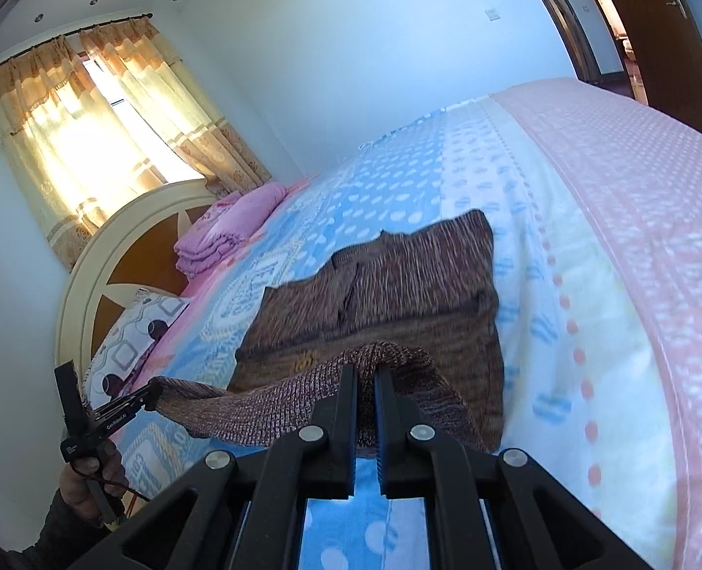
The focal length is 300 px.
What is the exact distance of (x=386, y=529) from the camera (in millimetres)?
179

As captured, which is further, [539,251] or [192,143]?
[192,143]

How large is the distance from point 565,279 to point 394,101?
2151 mm

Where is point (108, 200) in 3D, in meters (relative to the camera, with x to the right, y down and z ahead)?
(-1.218, -0.435, 1.115)

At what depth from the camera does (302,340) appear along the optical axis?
1.424 feet

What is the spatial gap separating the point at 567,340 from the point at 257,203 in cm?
139.9

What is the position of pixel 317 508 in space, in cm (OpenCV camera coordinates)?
(-3.3, 20.7, 22.3)

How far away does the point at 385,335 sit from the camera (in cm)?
33.9

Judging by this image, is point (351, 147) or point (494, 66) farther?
point (351, 147)

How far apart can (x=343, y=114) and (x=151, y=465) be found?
93.78 inches

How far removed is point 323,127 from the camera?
7.199 feet

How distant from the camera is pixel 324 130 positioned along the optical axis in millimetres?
2213

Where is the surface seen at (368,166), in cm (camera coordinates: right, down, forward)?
(6.0, -41.6, 100.2)

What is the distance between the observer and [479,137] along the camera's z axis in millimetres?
671

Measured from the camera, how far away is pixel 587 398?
0.526 feet

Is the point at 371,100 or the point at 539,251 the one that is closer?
the point at 539,251

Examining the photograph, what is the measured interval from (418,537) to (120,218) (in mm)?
1583

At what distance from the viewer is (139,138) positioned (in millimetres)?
1250

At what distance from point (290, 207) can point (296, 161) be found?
1.50 m

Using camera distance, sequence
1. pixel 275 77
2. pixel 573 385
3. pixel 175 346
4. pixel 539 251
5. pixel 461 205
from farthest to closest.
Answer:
pixel 275 77 → pixel 175 346 → pixel 461 205 → pixel 539 251 → pixel 573 385

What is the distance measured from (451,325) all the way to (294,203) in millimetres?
1050

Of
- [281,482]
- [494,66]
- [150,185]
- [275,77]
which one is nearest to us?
[281,482]

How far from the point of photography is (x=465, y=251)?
362mm
